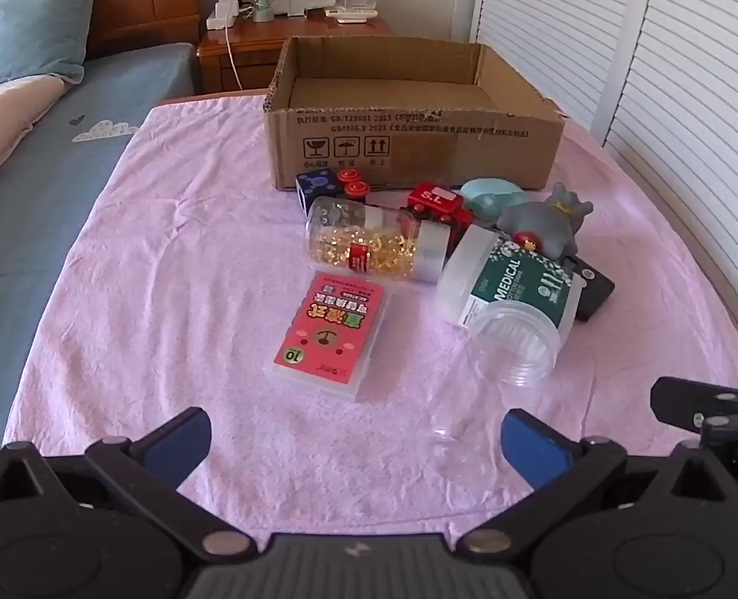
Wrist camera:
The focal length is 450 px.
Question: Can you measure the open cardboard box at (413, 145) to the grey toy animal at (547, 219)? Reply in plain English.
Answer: Straight-line distance, the open cardboard box at (413, 145) to the grey toy animal at (547, 219): 127 mm.

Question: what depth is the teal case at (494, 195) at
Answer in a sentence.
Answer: The distance from the camera to the teal case at (494, 195) is 344 mm.

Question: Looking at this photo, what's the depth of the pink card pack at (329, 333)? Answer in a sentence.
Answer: The scene depth at the pink card pack at (329, 333) is 262 mm.

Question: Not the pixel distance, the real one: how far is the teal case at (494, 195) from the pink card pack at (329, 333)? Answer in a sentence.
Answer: As the crow flies, the teal case at (494, 195) to the pink card pack at (329, 333) is 181 mm.

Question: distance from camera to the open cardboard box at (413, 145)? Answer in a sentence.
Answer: In this image, the depth of the open cardboard box at (413, 145) is roughly 345 mm.

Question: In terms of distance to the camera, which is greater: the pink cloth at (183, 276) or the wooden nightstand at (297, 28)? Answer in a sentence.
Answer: Between the pink cloth at (183, 276) and the wooden nightstand at (297, 28), the more distant from the lens is the wooden nightstand.

